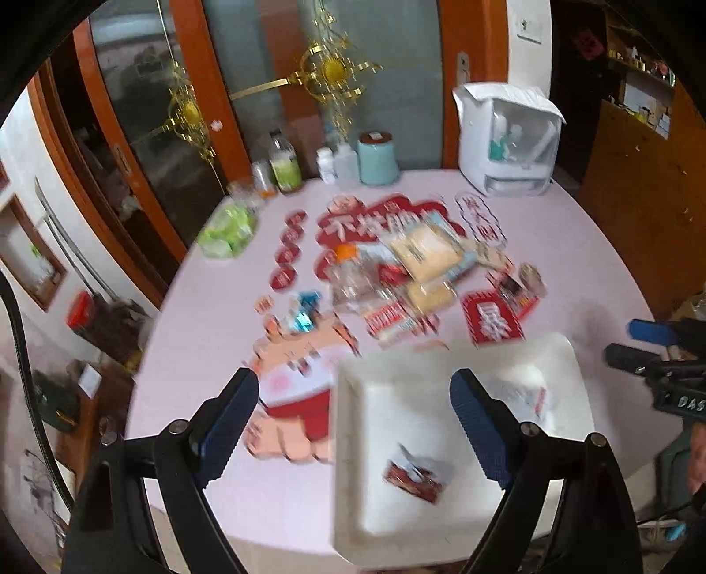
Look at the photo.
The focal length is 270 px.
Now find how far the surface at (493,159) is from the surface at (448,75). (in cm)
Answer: 27 cm.
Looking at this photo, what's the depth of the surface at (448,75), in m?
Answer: 0.50 m.
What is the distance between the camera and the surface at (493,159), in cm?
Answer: 52 cm.
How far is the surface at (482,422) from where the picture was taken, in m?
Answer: 0.08 m.
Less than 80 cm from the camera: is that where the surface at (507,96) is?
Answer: Yes.
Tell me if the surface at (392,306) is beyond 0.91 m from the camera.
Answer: No.
